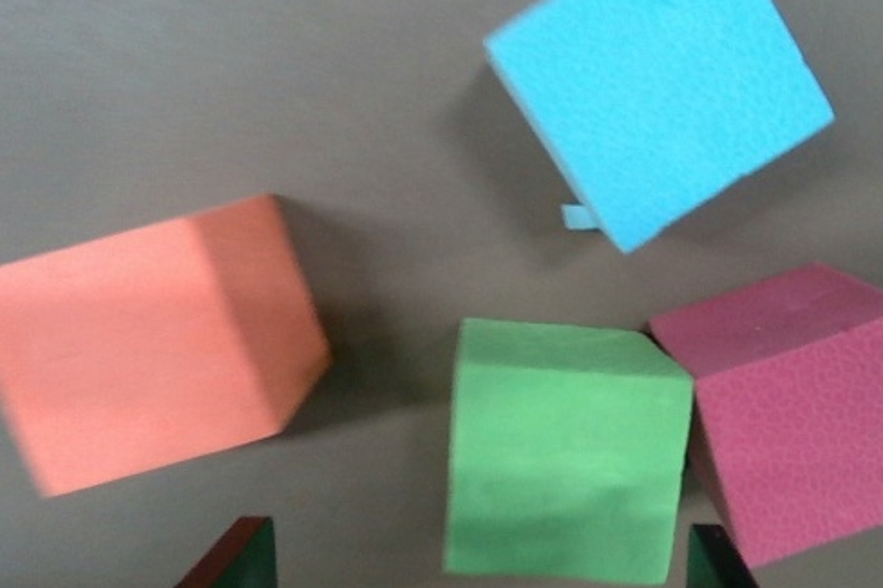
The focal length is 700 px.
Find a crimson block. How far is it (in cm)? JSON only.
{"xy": [813, 406], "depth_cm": 17.9}
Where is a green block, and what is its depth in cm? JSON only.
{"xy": [567, 451], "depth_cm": 17.7}
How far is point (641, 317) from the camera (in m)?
0.23
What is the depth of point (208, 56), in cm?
21.0
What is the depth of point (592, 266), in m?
0.23
